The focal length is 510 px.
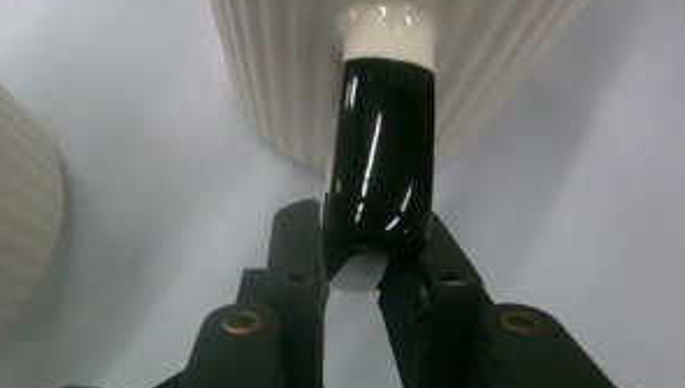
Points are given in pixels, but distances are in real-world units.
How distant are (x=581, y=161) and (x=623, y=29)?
5.5cm

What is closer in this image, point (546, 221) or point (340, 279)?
point (340, 279)

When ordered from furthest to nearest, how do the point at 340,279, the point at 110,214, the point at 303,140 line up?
1. the point at 110,214
2. the point at 303,140
3. the point at 340,279

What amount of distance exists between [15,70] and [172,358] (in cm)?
10.7

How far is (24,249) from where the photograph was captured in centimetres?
11.9

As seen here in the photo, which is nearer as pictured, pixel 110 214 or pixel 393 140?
pixel 393 140

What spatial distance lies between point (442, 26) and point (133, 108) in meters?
0.116

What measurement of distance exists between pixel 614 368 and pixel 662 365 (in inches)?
0.56

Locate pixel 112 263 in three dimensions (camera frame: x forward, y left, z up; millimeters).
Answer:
(140, 66, -20)

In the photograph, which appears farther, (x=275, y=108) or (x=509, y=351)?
(x=275, y=108)

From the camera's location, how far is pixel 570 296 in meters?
0.151

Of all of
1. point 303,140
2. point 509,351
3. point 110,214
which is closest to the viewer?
point 509,351

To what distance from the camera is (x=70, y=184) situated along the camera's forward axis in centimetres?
14.6

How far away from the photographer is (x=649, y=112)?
0.174 metres

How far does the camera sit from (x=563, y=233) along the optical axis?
0.157m

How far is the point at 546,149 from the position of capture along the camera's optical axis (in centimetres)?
16.6

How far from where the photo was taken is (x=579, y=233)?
0.157 meters

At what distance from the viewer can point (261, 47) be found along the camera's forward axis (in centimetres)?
8.7

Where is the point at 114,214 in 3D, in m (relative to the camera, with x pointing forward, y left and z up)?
(0.145, 0.068, -0.006)

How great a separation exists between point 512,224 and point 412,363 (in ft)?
0.288

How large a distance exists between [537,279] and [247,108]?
98 mm

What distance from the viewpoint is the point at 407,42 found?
7.2 cm

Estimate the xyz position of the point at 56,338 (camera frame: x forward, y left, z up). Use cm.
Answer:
(13.1, 7.9, -4.0)
